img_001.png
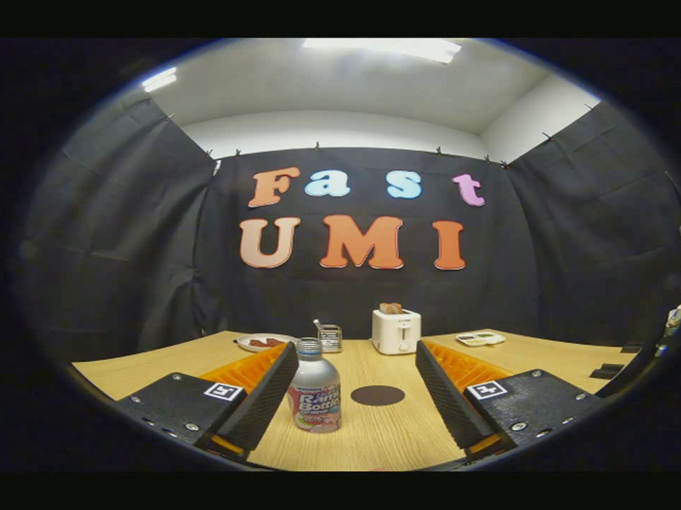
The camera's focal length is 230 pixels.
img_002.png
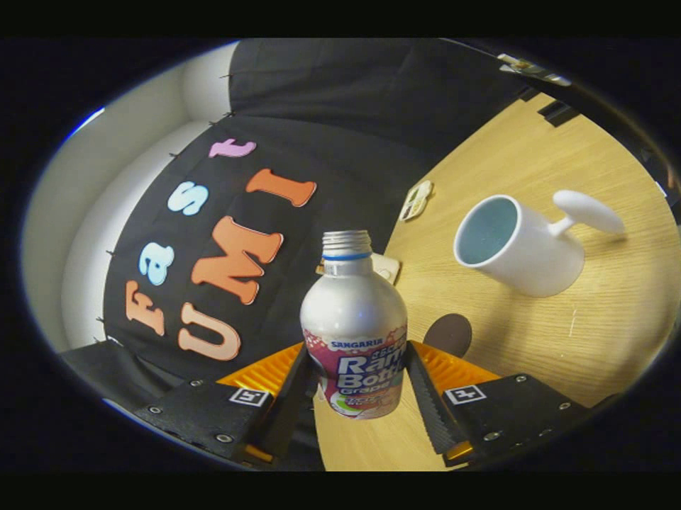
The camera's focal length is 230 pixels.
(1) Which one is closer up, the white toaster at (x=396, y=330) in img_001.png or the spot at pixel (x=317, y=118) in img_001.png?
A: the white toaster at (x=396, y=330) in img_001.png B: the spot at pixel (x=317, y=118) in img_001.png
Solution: A
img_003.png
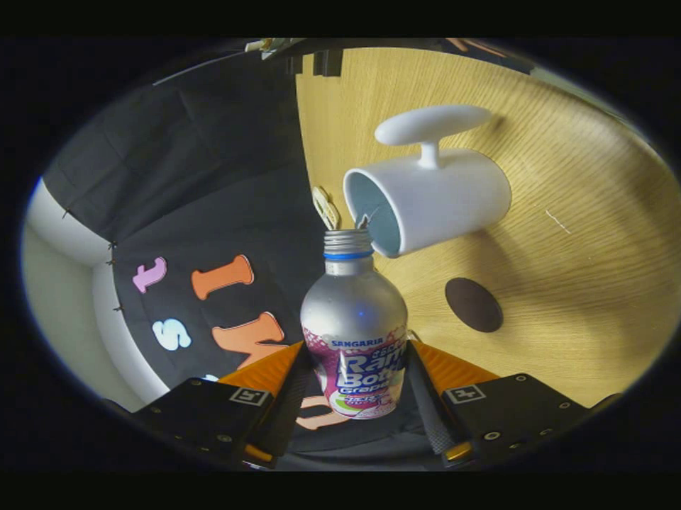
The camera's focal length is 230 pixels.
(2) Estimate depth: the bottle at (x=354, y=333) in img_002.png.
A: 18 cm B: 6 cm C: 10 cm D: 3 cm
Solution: C
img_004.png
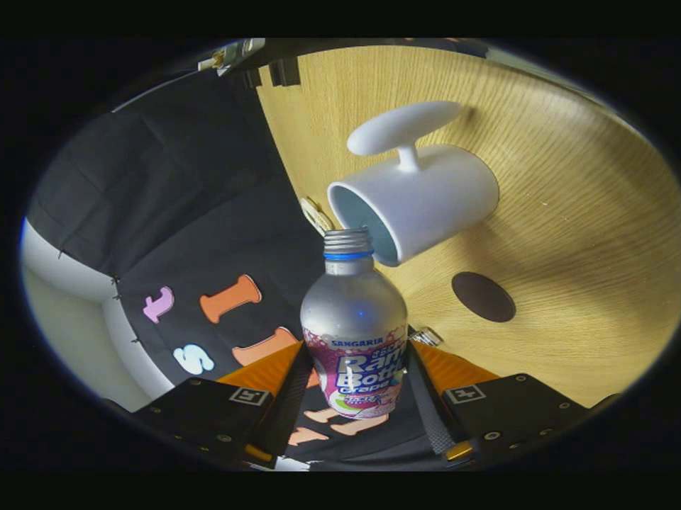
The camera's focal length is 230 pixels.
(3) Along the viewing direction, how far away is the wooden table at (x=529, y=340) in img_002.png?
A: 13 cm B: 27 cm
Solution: A
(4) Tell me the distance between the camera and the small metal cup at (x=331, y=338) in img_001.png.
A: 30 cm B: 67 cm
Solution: B
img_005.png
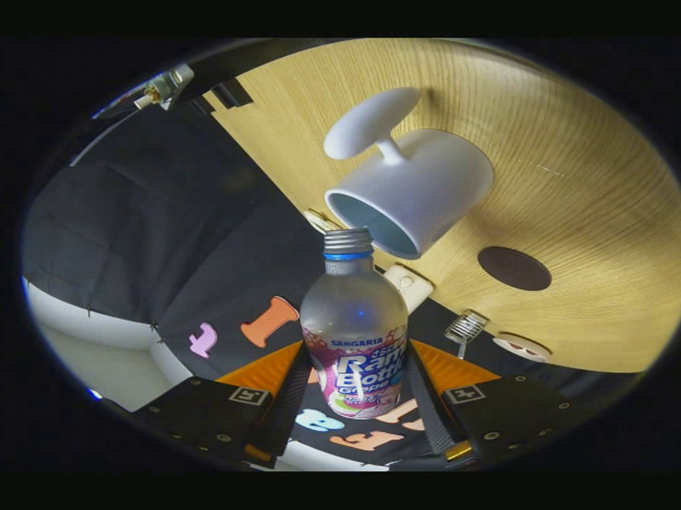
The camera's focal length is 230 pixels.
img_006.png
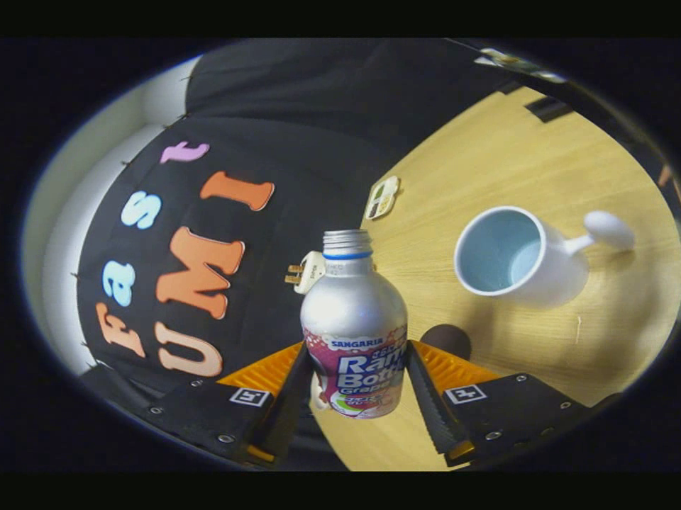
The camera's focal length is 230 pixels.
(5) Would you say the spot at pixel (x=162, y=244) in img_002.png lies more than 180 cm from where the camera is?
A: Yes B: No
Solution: B
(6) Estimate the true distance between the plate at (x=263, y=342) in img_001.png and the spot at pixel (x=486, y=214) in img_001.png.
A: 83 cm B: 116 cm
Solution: B
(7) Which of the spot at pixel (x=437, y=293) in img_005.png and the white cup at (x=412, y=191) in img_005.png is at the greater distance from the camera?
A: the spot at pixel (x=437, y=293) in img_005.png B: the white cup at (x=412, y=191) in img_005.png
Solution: A
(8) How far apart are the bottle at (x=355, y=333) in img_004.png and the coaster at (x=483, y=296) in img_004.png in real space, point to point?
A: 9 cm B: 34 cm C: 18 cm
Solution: C
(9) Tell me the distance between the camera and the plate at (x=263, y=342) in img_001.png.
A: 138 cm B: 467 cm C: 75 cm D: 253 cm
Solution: C
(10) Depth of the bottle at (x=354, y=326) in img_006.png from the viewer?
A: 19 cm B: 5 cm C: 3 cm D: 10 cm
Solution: D
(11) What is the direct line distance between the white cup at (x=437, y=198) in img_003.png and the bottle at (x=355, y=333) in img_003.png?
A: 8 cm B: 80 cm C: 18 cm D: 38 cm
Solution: A
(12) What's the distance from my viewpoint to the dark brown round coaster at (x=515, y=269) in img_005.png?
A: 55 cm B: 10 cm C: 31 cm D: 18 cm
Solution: D
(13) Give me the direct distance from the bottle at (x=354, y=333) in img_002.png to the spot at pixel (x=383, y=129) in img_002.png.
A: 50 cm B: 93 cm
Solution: B
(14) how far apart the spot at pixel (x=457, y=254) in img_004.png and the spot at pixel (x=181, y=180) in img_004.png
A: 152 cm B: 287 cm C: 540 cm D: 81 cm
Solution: D
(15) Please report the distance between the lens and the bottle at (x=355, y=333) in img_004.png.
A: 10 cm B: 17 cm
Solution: A
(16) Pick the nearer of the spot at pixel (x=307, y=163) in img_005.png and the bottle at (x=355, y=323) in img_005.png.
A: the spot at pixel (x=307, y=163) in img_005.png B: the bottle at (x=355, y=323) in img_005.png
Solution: B
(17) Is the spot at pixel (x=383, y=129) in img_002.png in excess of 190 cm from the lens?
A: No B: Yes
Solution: A
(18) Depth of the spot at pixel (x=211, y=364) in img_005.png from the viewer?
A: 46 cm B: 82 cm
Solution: B
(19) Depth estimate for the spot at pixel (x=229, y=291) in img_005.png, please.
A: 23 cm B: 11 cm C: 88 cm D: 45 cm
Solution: C
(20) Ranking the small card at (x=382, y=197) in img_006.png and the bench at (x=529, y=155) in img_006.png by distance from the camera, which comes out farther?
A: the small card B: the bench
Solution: A
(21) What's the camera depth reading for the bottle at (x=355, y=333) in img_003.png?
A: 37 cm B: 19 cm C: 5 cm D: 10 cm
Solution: D
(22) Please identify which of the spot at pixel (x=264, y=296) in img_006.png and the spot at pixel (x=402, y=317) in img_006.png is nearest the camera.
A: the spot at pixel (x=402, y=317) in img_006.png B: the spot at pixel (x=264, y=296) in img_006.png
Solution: A
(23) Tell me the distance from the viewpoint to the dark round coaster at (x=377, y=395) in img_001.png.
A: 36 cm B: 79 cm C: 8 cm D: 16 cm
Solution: A
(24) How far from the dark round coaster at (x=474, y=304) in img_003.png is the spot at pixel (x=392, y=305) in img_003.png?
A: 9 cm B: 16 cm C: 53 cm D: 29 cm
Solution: B
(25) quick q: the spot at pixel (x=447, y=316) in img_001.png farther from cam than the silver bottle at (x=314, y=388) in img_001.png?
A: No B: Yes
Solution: B
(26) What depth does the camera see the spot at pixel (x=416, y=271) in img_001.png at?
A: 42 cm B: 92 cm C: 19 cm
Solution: B
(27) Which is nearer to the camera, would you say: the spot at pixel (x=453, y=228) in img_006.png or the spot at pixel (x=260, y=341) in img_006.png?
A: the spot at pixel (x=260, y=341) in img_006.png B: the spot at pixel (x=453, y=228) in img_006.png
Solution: B
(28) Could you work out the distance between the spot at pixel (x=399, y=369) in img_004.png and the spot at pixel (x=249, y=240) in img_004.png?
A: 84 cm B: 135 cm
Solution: A
